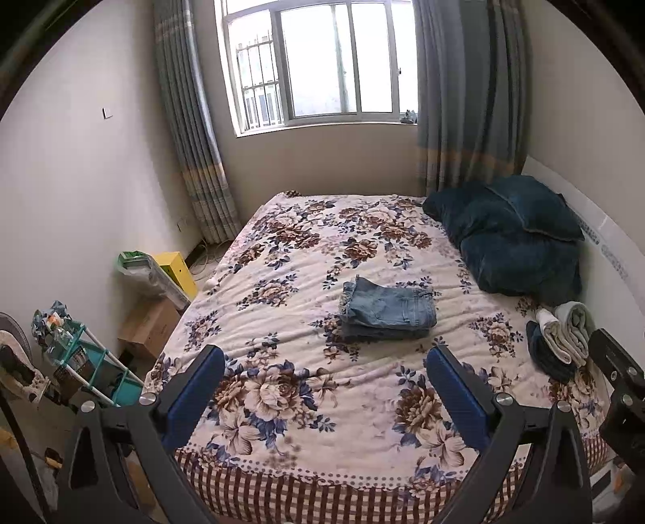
Q1. How far does the pants at [389, 310] lie from the point of view of this shot, in metres? No need to be exact.
A1. 0.8 m

Q2. Pixel [358, 108] vs the bed at [306, 242]: is the first one nearer the camera? Yes or no?
A2. no

Q3. Pixel [170, 340] — depth, in metres? No need to be exact.
A3. 0.9 m

Q4. please estimate depth for pixel [314, 94]
Measure in metres. No need to be exact.
A4. 1.6 m

